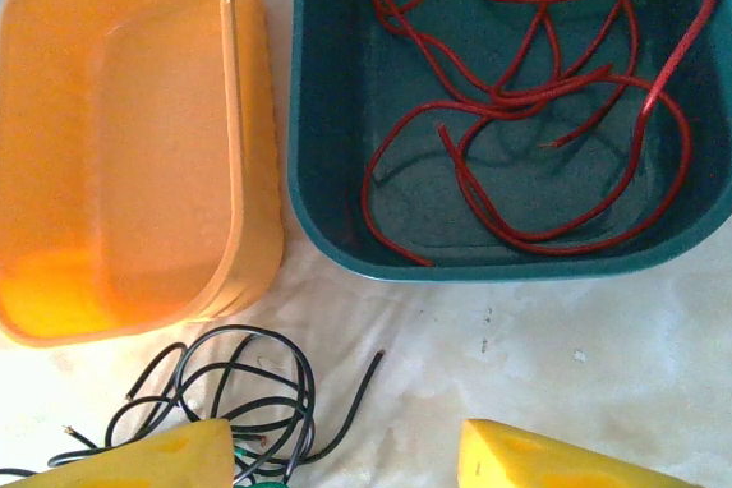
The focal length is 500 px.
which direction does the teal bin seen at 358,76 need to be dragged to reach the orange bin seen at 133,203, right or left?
Left.

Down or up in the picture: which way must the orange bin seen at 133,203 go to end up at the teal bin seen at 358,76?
Up.

